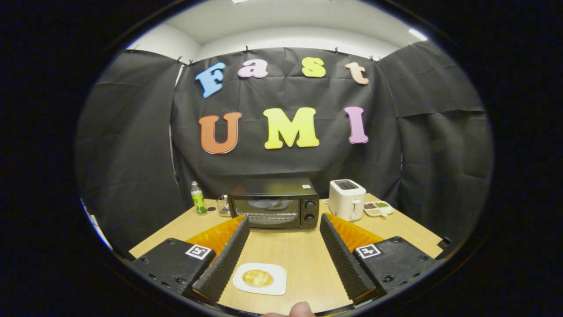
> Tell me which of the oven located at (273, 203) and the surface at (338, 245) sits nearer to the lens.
the surface at (338, 245)
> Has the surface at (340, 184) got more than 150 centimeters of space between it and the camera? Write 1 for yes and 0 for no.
0
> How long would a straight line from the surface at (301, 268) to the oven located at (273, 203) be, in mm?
~266 millimeters
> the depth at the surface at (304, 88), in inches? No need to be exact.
~37 inches
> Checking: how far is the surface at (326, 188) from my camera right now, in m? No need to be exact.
~0.92 meters
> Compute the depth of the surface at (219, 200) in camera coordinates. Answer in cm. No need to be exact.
~67 centimeters
